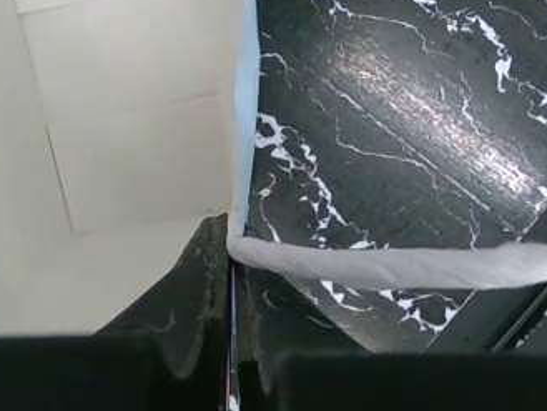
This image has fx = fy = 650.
<question>Of the surface at (44, 195) and the surface at (311, 89), which has the smaller depth? Answer in a sentence.</question>
<answer>Weighing the surface at (44, 195) against the surface at (311, 89) for camera distance, the nearer is the surface at (44, 195).</answer>
<question>distance camera the surface at (65, 70)
A rough figure will do. Answer in a sentence.</question>
<answer>In this image, the depth of the surface at (65, 70) is roughly 315 mm.</answer>
<question>I'd like the distance from the camera to the surface at (291, 175). A rough figure will do. Answer in a sentence.</question>
<answer>The surface at (291, 175) is at a depth of 427 mm.</answer>
